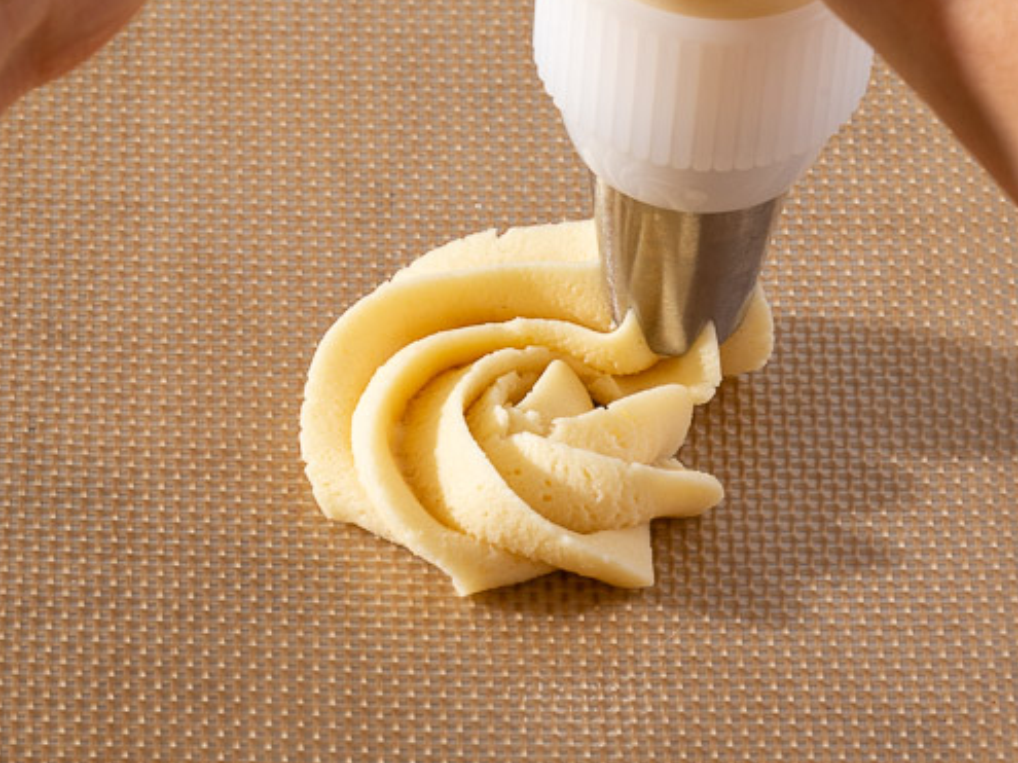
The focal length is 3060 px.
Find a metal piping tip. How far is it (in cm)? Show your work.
Position in the image: (681, 266)
Endpoints: (605, 253), (755, 276)
Apparent size = sqrt((755 - 605)^2 + (276 - 253)^2) = 152 px
Physical size: about 2.2 cm
Distance = focal length * physical size / apparent size = 3060 * 2.2 / 152 = 44.3 cm
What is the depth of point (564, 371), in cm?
46.8
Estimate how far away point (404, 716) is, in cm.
45.0
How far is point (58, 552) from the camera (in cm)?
46.1
